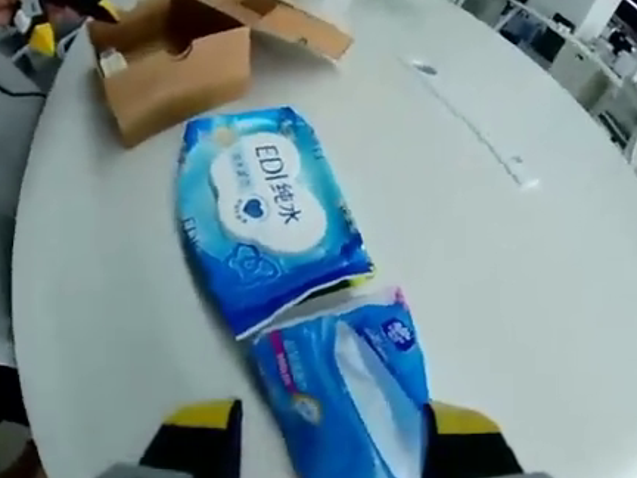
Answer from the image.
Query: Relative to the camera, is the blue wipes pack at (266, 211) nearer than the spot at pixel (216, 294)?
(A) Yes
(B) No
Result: B
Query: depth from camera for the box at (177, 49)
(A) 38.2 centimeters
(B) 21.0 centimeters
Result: A
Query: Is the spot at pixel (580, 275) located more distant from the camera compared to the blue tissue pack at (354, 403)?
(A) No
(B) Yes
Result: B
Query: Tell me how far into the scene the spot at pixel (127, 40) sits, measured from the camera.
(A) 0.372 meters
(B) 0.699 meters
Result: A
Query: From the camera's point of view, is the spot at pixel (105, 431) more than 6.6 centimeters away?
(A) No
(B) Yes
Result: B
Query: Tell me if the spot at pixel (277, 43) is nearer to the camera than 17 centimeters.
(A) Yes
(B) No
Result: B
